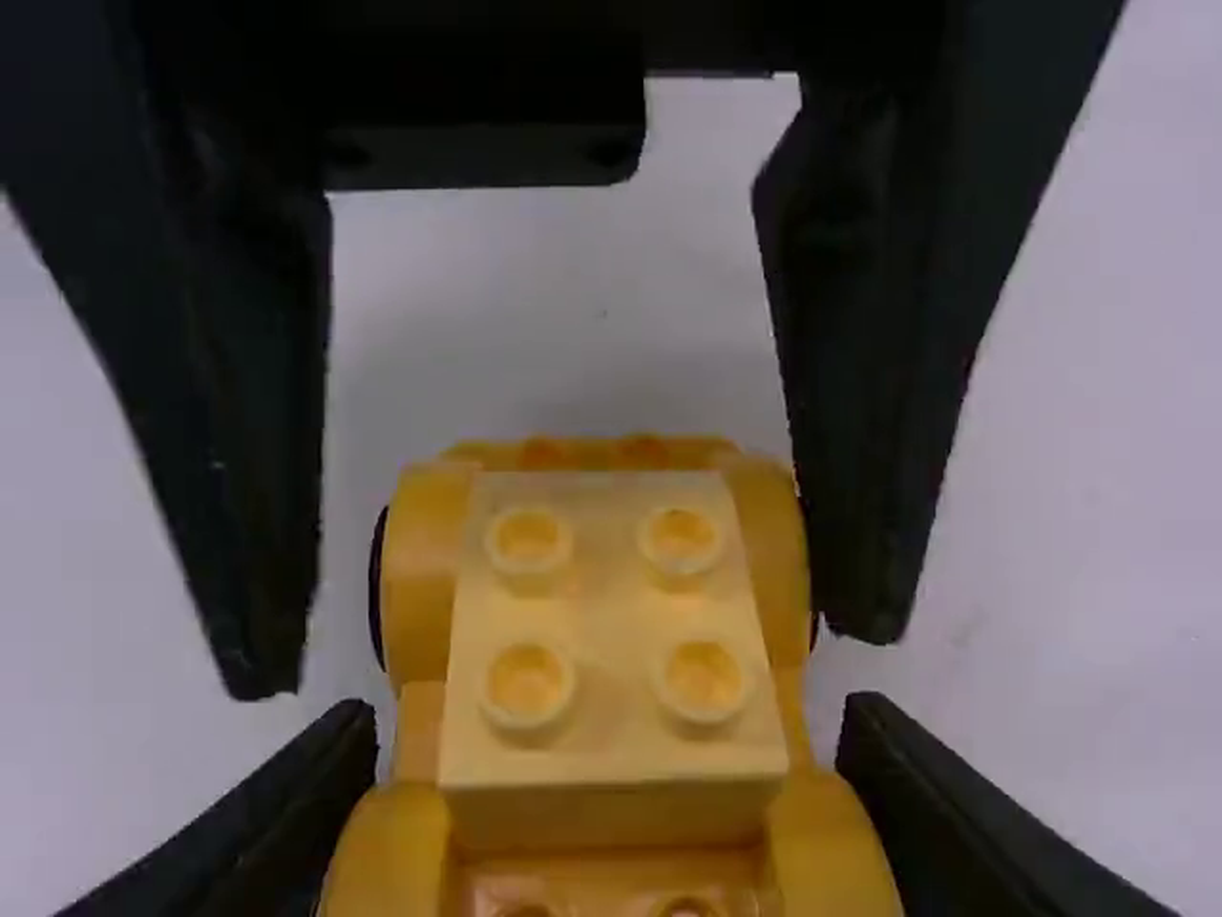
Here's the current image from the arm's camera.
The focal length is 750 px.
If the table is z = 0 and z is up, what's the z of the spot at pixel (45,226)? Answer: 78 millimeters
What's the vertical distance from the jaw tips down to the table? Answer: 18 millimeters
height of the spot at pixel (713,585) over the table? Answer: 42 millimeters
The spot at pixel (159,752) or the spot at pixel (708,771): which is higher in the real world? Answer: the spot at pixel (708,771)
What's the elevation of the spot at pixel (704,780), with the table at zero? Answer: 40 millimeters
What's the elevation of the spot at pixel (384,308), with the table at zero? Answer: 0 millimeters
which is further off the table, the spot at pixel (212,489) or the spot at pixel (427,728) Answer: the spot at pixel (212,489)
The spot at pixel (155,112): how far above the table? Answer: 84 millimeters
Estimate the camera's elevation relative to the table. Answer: 113 millimeters
